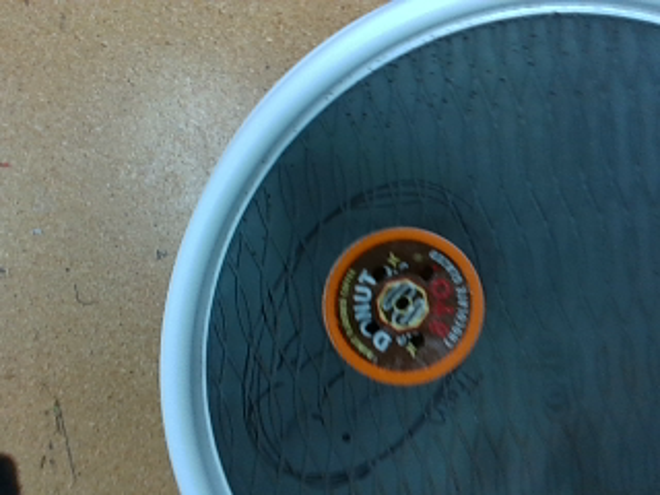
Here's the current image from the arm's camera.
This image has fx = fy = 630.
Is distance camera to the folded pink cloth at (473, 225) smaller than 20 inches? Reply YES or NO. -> I don't see the folded pink cloth anywhere in the frame.
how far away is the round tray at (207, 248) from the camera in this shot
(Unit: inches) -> Maybe 9.2 inches.
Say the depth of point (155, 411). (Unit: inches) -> I'd estimate 17.3 inches.
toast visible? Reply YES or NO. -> NO
